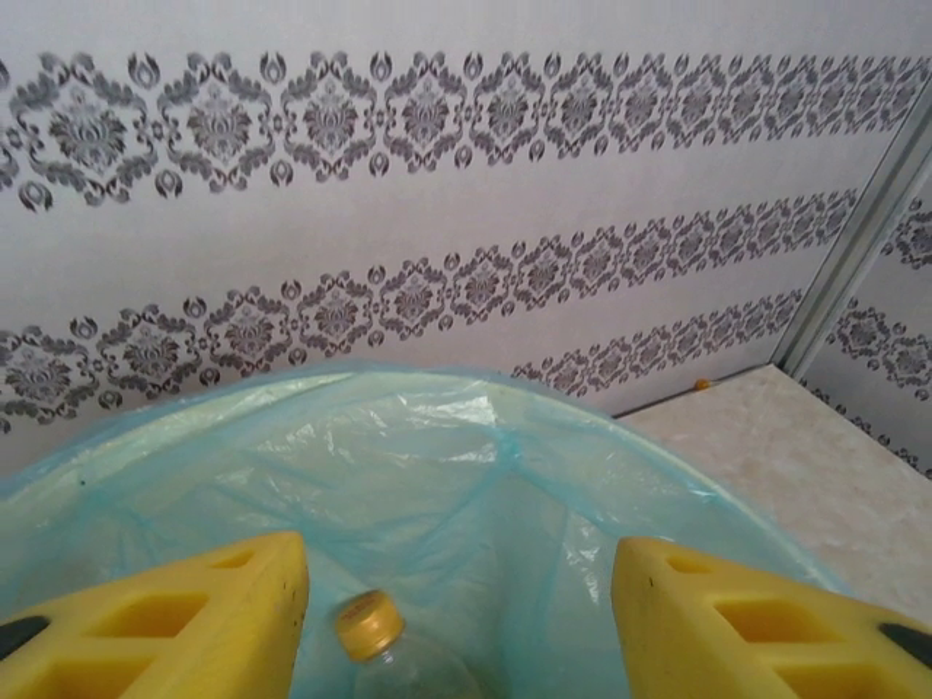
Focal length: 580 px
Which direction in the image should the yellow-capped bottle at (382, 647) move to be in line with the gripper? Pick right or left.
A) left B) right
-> B
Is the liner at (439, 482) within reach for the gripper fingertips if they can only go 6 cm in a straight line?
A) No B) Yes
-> A
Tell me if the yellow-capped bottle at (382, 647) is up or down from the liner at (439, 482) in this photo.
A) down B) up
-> A
